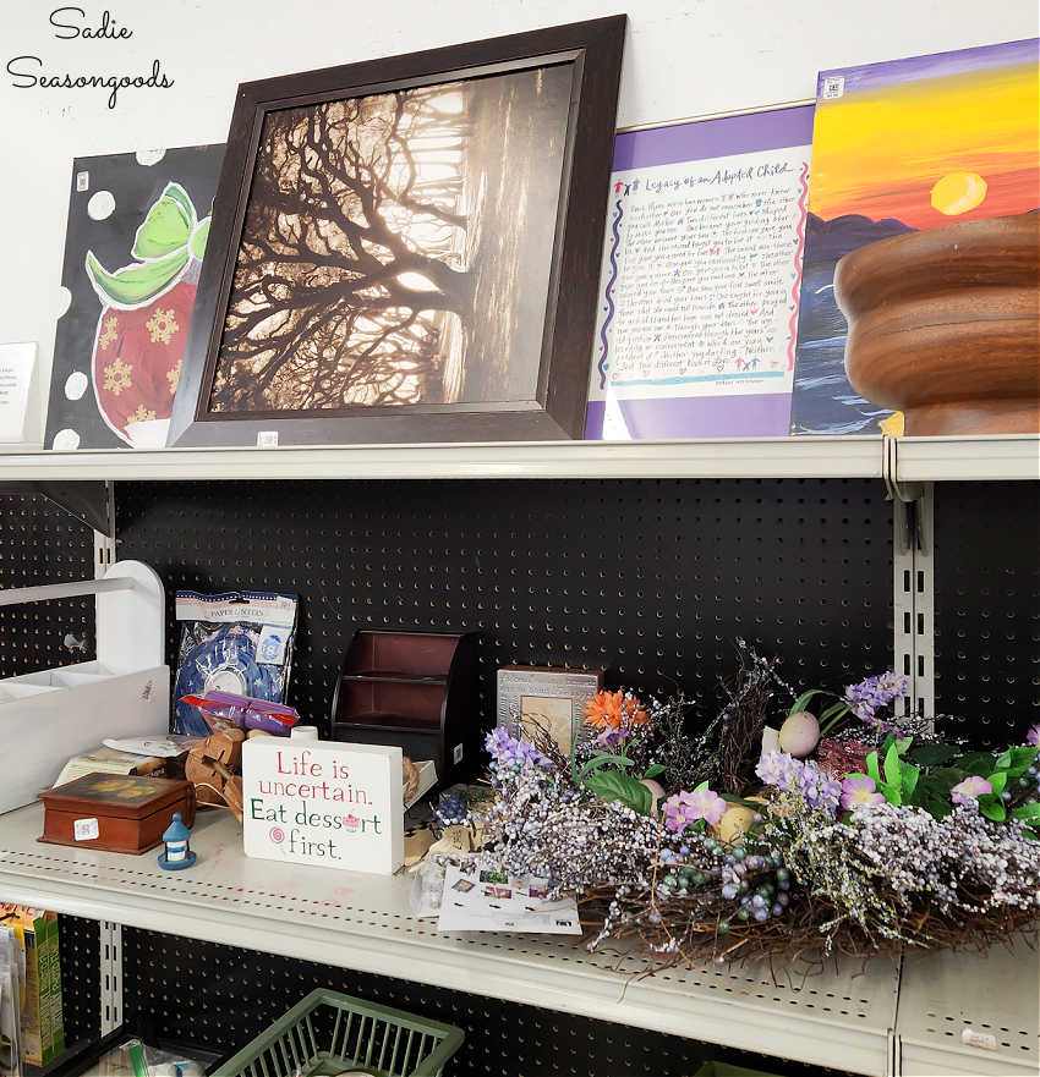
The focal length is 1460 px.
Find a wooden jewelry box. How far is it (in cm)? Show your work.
Position in the image: (115, 812)
Edge pixels: (44, 818), (193, 804)
Span in pixels = sqrt((193 - 44)^2 + (818 - 804)^2) = 150 px
Real span ≈ 19.0 cm
Depth = focal length * real span / span in pixels = 1460 * 19.0 / 150 = 184.9 cm
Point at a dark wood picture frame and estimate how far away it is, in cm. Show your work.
Position in the image: (564, 268)
Edge pixels: (171, 444), (623, 44)
Span in pixels = sqrt((623 - 171)^2 + (444 - 44)^2) = 604 px
Real span ≈ 78.4 cm
Depth = focal length * real span / span in pixels = 1460 * 78.4 / 604 = 189.5 cm
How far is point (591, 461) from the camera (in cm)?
161.5
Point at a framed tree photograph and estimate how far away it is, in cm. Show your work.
Position in the image: (410, 247)
Edge pixels: (171, 441), (623, 42)
Span in pixels = sqrt((623 - 171)^2 + (441 - 42)^2) = 603 px
Real span ≈ 79.7 cm
Depth = focal length * real span / span in pixels = 1460 * 79.7 / 603 = 193.0 cm
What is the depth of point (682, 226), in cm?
185.1
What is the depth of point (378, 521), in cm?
209.0
